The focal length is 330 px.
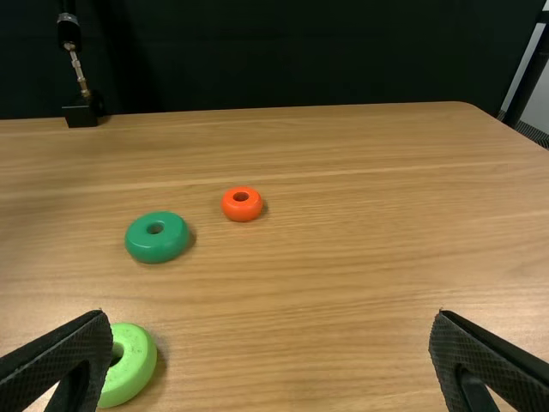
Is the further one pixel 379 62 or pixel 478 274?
pixel 379 62

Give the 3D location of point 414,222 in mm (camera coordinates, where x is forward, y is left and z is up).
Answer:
(351, -154, -16)

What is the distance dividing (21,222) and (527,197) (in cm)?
57.1

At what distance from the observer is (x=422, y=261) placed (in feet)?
1.011

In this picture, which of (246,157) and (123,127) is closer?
(246,157)

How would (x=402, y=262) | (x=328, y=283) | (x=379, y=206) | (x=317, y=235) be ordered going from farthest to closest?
(x=379, y=206), (x=317, y=235), (x=402, y=262), (x=328, y=283)

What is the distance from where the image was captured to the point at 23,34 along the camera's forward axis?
0.606 metres

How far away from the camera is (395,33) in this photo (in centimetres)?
66.3

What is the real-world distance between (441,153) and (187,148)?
365mm

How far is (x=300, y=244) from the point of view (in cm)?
32.5

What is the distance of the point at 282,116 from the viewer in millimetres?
576

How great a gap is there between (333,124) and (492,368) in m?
0.515

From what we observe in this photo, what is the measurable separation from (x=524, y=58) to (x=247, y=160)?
701 mm

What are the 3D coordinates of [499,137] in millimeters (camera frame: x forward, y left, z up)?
(515, -360, 109)

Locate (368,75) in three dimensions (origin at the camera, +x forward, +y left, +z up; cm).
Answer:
(70.7, -21.2, 28.3)

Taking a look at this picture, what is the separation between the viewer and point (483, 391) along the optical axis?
0.261 ft

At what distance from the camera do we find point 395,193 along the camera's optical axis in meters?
0.393

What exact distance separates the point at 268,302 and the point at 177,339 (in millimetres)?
75

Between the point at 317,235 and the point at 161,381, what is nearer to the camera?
the point at 161,381

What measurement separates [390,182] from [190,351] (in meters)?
0.302

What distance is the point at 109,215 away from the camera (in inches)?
14.16

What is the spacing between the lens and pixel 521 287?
0.931ft

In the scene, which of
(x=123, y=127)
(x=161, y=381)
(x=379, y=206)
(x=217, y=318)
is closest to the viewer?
(x=161, y=381)
